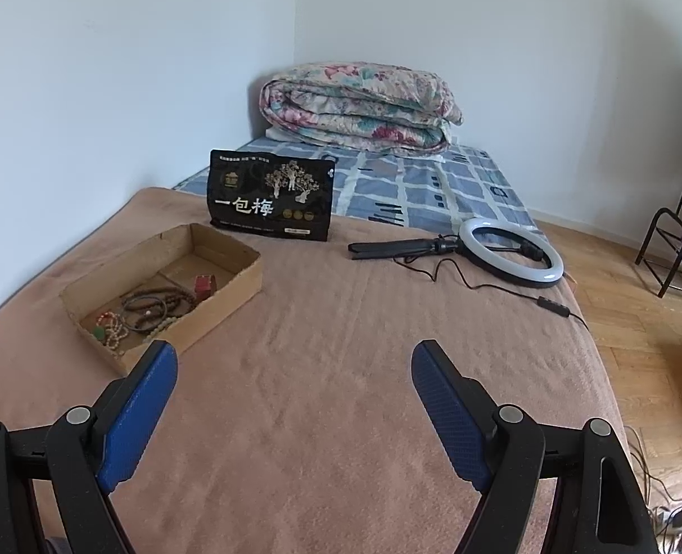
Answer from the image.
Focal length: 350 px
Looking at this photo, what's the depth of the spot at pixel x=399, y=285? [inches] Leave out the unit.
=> 22.1
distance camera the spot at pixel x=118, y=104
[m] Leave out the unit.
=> 0.553
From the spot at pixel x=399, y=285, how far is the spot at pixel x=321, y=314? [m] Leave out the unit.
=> 0.148
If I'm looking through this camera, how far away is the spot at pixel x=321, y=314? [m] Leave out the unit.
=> 0.486
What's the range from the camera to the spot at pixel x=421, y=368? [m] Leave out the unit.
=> 0.116
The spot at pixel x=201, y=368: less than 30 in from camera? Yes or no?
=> yes
